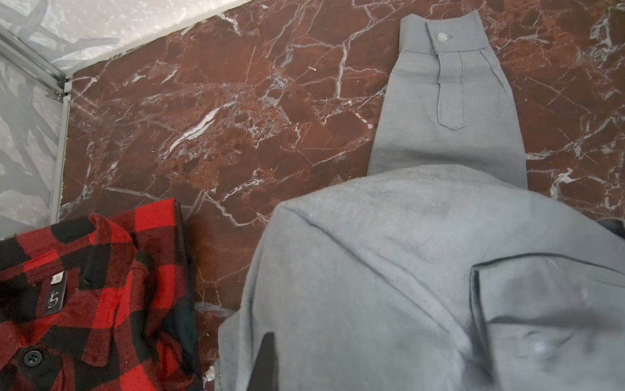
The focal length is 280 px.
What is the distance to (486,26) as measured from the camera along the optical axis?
0.363 m

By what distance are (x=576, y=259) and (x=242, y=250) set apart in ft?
0.907

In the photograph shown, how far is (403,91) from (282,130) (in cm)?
14.9

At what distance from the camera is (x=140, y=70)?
0.426 meters

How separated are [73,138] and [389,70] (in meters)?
0.476

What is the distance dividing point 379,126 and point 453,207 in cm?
17.3

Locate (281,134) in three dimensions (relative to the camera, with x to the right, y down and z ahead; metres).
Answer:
(-0.042, -0.073, 0.356)

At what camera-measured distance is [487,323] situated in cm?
18.8

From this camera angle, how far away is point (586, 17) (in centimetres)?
34.6

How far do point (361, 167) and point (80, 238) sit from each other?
0.987ft

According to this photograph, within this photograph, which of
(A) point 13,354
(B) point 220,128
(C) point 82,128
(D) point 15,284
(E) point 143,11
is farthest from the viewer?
(E) point 143,11

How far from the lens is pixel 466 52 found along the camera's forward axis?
0.343m

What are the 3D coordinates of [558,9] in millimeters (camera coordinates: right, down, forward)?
(282, -202, 354)

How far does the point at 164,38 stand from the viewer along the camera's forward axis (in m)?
0.440

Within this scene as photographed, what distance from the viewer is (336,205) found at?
0.153 meters

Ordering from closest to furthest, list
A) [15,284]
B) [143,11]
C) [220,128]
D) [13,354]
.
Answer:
[13,354] < [15,284] < [220,128] < [143,11]

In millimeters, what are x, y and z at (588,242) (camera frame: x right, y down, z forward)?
(177, 28, 203)

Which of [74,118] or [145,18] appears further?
[145,18]

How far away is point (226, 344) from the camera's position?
10.44 inches

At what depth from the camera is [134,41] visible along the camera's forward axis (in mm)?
454

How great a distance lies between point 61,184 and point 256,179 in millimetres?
307

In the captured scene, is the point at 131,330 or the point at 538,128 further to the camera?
the point at 538,128
